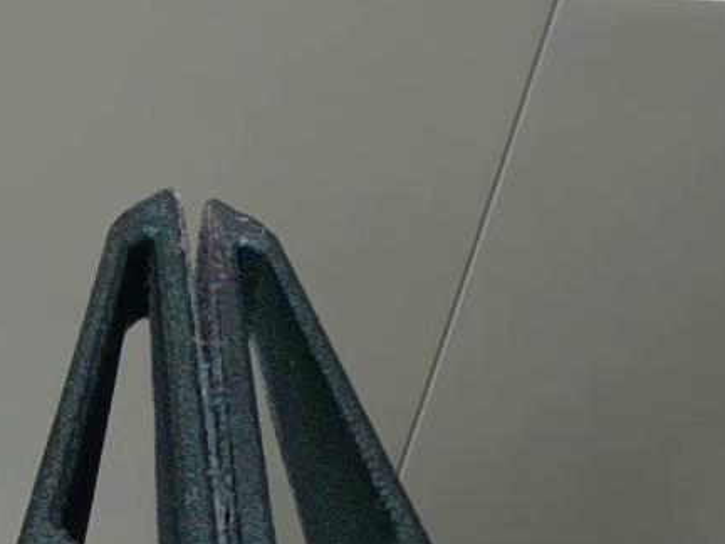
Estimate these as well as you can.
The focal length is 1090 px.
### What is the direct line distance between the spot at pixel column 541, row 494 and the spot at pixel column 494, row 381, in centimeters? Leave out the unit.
7.7

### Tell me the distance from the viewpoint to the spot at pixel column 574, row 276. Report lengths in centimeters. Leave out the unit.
37.3

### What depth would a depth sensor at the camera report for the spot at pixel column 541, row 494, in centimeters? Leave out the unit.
46.5

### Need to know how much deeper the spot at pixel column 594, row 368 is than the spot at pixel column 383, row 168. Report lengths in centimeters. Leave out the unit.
7.0

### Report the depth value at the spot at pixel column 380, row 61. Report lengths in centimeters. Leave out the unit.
31.0

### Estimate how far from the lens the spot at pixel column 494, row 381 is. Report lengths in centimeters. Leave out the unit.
41.2

